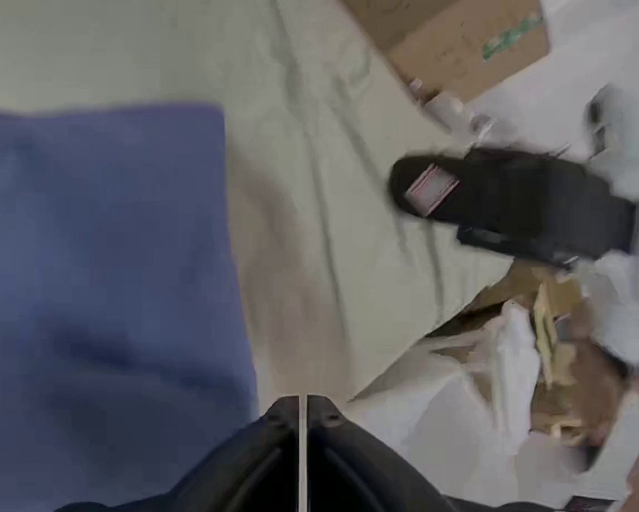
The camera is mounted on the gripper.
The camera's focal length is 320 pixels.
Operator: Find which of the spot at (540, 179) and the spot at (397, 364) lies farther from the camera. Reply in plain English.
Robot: Of the spot at (540, 179) and the spot at (397, 364), the one with the larger depth is the spot at (397, 364).
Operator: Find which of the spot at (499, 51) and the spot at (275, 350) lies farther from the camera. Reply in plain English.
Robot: Of the spot at (499, 51) and the spot at (275, 350), the one with the larger depth is the spot at (499, 51).
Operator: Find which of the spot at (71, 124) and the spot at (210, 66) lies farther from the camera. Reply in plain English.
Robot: Of the spot at (71, 124) and the spot at (210, 66), the one with the larger depth is the spot at (210, 66).
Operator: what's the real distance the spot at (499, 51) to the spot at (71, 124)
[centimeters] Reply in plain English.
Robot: The direct distance between the spot at (499, 51) and the spot at (71, 124) works out to 110.5 cm.
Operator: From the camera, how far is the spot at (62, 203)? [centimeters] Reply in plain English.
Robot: Relative to the camera, the spot at (62, 203) sits at a depth of 11.7 cm.
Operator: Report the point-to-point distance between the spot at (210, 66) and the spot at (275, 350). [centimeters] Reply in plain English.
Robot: Measured in 3D, the distance from the spot at (210, 66) to the spot at (275, 350) is 23.5 cm.
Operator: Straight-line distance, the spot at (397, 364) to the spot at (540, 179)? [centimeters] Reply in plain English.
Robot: A string stretched from the spot at (397, 364) to the spot at (540, 179) would measure 24.6 cm.
